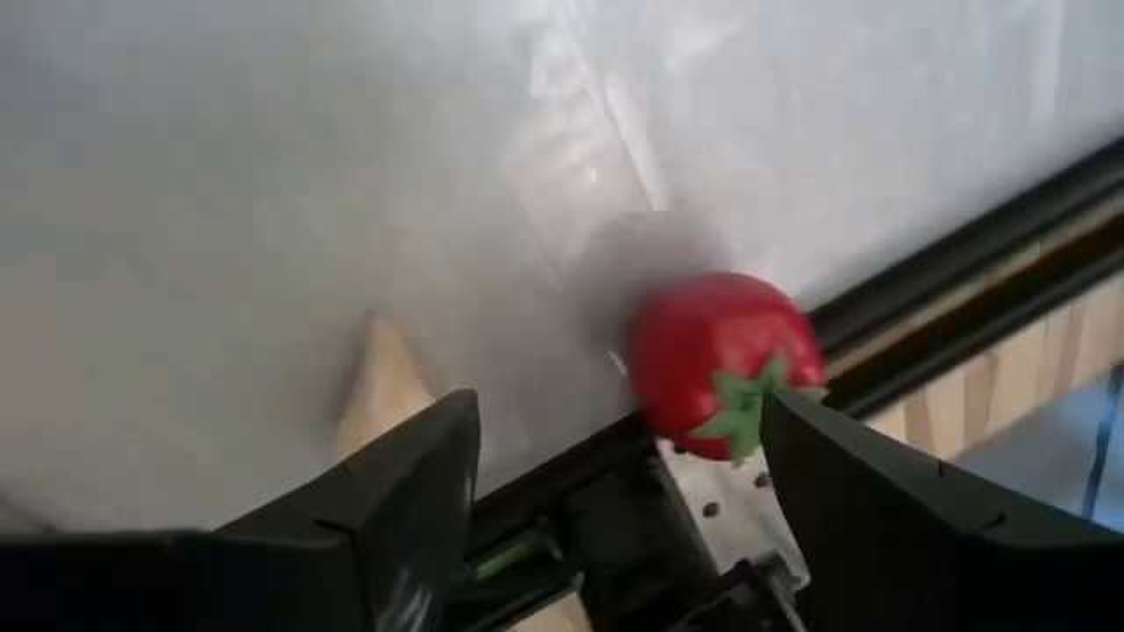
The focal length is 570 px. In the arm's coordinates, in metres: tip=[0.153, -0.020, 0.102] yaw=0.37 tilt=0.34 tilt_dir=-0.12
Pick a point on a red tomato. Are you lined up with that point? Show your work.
Red tomato: at (724, 366)
Spot straight below the gripper: (505, 218)
Error right in the image ≈ 0.064 m
Error up in the image ≈ -0.042 m
Image right, in the arm's axes = (cos(yaw), sin(yaw)) = (cos(0.37), sin(0.37)) = (0.932, 0.362)
Image up, in the arm's axes = (-sin(yaw), cos(yaw)) = (-0.362, 0.932)
Move = error right × image right + error up × image up = 0.064 × (0.932, 0.362) + (-0.042) × (-0.362, 0.932) = (0.075, -0.016) m
Target = tip + move = (0.153, -0.020) + (0.075, -0.016) = (0.228, -0.036) m
Distance to move = √(0.075² + (-0.016)²) = 0.077 m
Lined up (within 0.02 m)? 0.077 ≥ 0.02, so no
